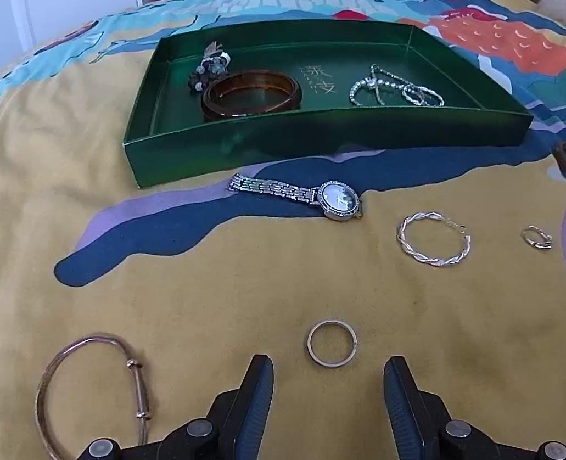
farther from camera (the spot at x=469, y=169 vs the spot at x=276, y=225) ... the spot at x=469, y=169
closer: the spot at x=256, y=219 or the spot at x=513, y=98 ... the spot at x=256, y=219
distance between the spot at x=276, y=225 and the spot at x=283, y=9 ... 18.4 inches
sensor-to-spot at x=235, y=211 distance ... 7.0 inches
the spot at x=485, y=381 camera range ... 4.5 inches
